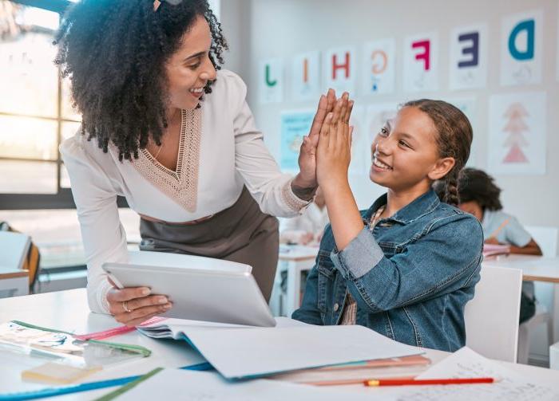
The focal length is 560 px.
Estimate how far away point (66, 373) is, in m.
0.699
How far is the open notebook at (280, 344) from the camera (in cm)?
75.4
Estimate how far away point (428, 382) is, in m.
0.680
